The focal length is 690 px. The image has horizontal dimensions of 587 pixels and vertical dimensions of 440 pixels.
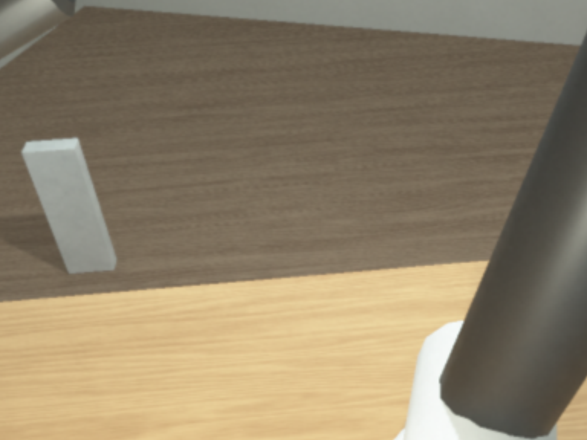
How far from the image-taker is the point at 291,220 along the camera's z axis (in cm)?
234.7

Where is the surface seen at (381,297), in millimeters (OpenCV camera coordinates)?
(95, 83, 740)

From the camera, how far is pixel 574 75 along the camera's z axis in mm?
310

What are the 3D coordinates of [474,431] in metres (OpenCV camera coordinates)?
(0.113, 0.133, 0.420)

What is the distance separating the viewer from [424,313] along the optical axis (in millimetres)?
715

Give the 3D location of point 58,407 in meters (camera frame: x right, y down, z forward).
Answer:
(-0.219, 0.176, 0.655)

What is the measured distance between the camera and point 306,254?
7.230 feet

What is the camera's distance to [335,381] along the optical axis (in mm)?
654

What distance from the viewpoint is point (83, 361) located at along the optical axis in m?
0.70

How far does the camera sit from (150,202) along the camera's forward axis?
2.48 metres

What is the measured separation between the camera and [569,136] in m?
0.31

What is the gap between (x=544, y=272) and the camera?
34.2 centimetres
